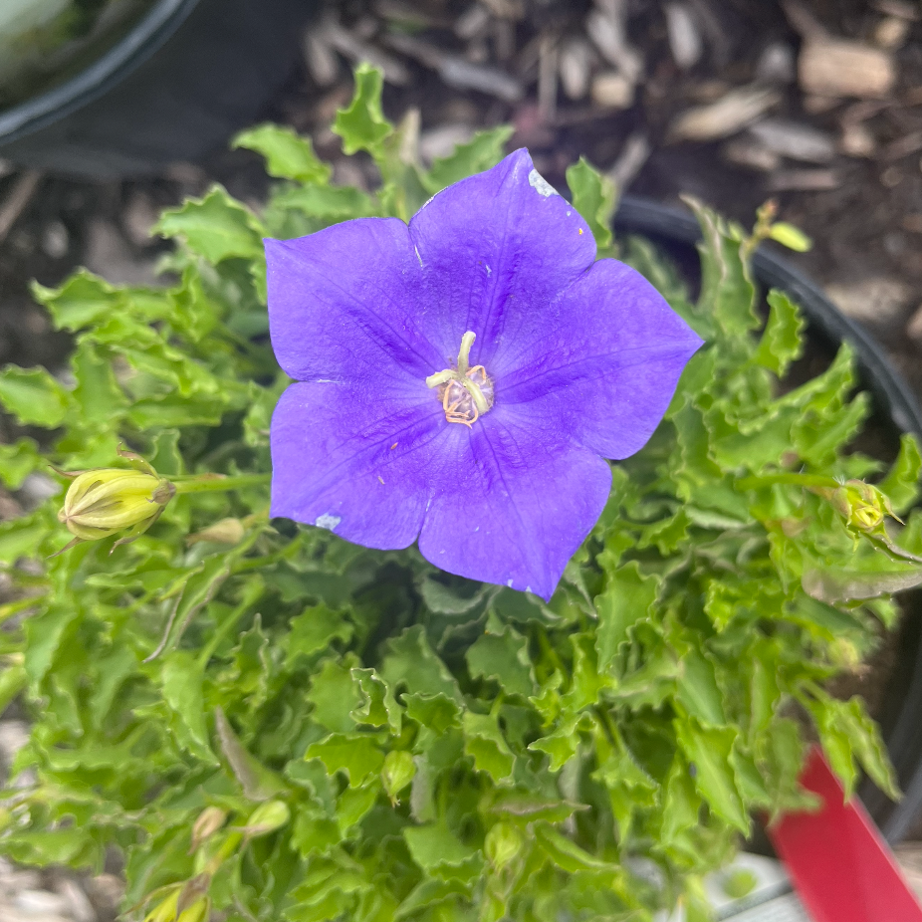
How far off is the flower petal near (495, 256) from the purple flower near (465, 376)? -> 0.7 in
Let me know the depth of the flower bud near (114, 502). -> 5.8 in
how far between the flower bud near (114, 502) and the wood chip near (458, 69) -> 6.7 in
